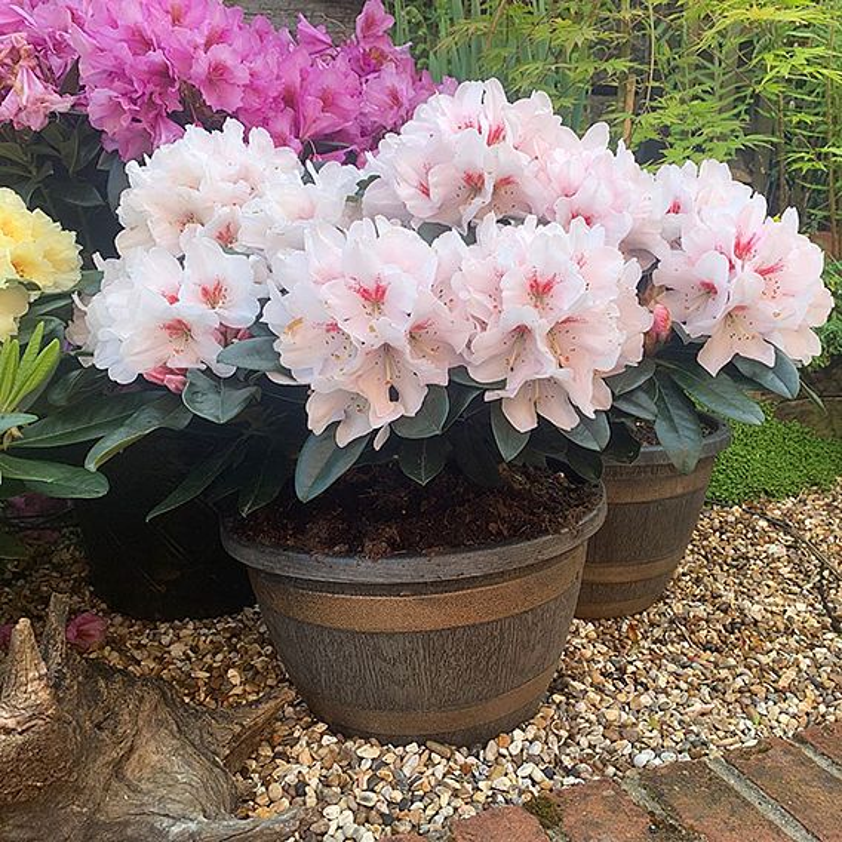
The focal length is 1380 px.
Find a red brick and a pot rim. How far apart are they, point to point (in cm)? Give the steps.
Red brick: at (601, 814), depth ~ 137.3 cm
Pot rim: at (412, 564), depth ~ 132.0 cm
Difference in the image plane ~ 31.5 cm
Depth difference = 137.3 - 132.0 = 5.3 cm
Total distance = sqrt(difference in the image plane**2 + depth difference**2) = sqrt(31.5**2 + 5.3**2) = 31.9 cm
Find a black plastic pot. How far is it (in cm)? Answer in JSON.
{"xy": [160, 544], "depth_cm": 166.7}
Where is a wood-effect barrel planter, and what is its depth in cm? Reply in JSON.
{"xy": [421, 633], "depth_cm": 134.7}
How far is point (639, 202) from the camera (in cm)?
130.7
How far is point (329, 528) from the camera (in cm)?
139.1
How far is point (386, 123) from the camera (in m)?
1.650
